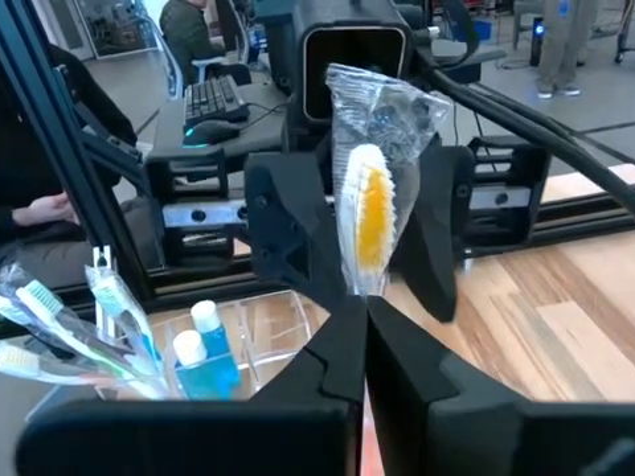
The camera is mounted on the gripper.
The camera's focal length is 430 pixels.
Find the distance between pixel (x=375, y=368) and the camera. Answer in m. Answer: Roughly 0.088 meters.
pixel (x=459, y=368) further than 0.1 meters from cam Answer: No.
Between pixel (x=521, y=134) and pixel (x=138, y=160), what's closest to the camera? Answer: Pixel (x=521, y=134).
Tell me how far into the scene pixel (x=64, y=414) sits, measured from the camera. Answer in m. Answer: Roughly 0.035 meters.
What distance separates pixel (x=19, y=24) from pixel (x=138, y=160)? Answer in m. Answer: Roughly 0.148 meters.
